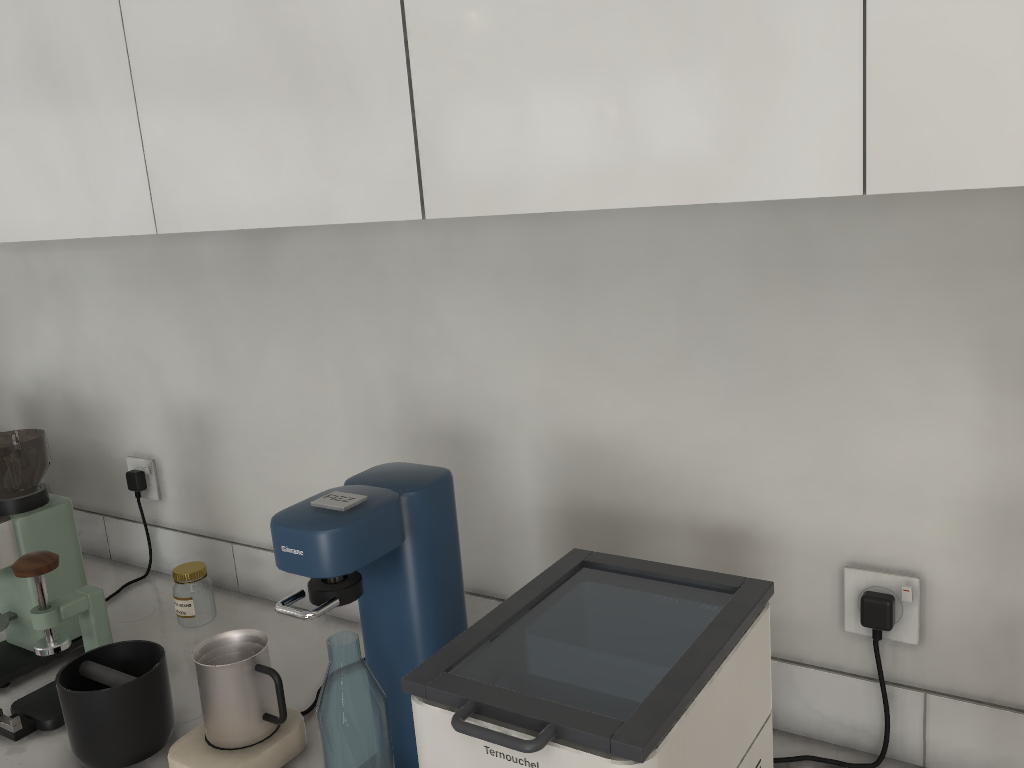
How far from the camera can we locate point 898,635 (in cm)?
109.3

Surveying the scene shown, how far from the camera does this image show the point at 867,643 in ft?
3.695

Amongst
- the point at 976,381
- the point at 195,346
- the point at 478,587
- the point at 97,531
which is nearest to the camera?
the point at 976,381

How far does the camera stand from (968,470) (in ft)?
3.343

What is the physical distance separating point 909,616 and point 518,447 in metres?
0.550

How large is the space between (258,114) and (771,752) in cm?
86.3

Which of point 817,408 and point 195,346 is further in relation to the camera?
point 195,346

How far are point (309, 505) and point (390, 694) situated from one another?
270 millimetres

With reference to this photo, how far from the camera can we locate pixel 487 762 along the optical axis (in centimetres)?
80.6

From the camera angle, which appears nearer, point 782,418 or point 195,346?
point 782,418

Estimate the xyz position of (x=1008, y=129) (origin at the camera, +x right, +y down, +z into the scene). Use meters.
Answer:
(0.326, -0.167, 0.615)

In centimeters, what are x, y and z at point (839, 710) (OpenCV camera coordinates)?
(40.4, 40.3, 115.7)

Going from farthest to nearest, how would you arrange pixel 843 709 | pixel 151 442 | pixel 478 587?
pixel 151 442 → pixel 478 587 → pixel 843 709

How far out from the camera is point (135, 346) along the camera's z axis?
1783 mm

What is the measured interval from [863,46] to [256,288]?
1135 millimetres

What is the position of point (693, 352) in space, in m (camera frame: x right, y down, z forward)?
(0.225, -0.039, 1.163)

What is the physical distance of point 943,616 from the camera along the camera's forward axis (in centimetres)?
107.0

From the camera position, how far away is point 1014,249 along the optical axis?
37.28 inches

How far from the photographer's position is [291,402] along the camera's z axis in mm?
1582

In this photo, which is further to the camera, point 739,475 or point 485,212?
point 739,475

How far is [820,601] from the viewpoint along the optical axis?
45.15 inches

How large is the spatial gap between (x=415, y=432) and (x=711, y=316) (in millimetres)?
520

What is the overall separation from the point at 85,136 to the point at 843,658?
1.124 meters
